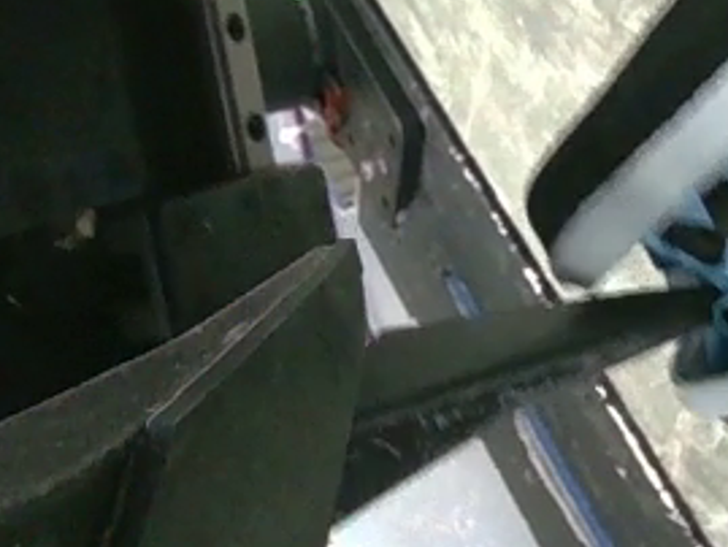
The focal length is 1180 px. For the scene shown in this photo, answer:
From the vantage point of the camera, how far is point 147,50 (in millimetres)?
229

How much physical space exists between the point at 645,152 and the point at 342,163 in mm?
442

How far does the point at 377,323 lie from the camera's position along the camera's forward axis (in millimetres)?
622

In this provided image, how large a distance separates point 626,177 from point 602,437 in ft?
0.860

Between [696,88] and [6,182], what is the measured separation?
3.86 inches

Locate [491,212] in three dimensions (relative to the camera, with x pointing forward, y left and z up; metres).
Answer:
(0.449, -0.049, 0.023)

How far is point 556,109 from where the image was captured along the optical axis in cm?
37.4

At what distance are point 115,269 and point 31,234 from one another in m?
0.016

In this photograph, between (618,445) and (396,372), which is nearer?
(396,372)

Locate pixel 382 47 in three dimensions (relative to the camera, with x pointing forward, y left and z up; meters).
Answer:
(0.507, -0.009, 0.097)

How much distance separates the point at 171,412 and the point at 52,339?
0.113m

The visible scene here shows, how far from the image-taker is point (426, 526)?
659mm

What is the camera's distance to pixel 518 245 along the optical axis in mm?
437

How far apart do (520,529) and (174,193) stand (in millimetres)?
325

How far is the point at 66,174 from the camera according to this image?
0.611 ft

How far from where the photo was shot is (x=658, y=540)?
15.48 inches

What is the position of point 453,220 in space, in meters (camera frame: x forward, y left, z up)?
(0.486, -0.037, 0.022)

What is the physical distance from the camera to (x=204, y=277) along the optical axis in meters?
0.213

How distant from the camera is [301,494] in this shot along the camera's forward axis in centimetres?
12.6
